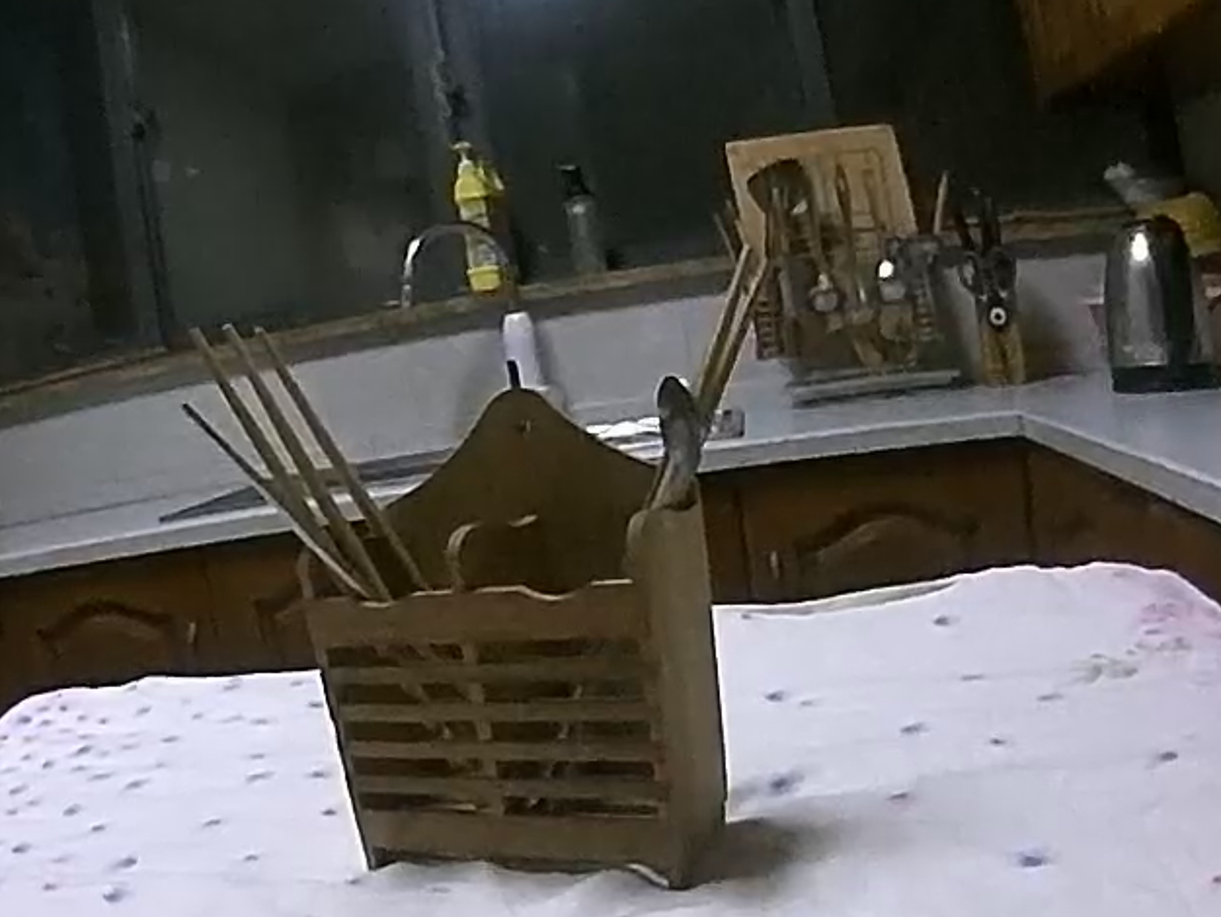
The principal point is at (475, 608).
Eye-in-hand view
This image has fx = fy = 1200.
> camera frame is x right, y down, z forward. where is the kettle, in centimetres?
(82.3, -39.0, 131.6)
